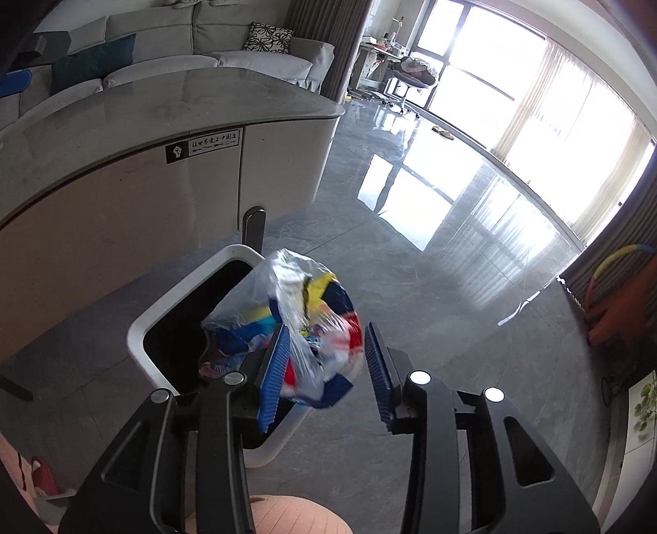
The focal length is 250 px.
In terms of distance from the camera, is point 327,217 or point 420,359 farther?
point 327,217

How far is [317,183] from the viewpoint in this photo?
56.1cm

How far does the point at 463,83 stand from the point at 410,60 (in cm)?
87.0

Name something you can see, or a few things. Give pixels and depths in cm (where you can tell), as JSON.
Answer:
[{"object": "white bin", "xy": [173, 304], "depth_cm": 24.9}, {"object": "clear plastic bag", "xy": [312, 304]}]

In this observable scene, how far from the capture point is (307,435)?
1.407 feet

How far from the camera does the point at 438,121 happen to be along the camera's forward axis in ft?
9.58

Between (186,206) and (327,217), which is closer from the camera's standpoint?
(186,206)

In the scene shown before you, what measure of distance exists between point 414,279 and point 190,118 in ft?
2.47

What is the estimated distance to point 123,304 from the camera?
0.48 m

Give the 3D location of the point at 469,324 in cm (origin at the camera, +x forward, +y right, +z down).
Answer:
(73.6, 47.6, 18.3)

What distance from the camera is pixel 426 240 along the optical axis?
965mm

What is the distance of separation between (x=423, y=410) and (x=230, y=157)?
0.40 m

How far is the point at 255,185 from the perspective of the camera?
42.9 centimetres

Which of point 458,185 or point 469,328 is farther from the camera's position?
point 458,185

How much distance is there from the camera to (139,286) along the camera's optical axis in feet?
1.73

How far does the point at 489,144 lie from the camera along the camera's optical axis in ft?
8.81

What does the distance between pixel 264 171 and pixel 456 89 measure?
378.8 cm

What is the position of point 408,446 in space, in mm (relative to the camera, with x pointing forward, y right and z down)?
(455, 185, 405)
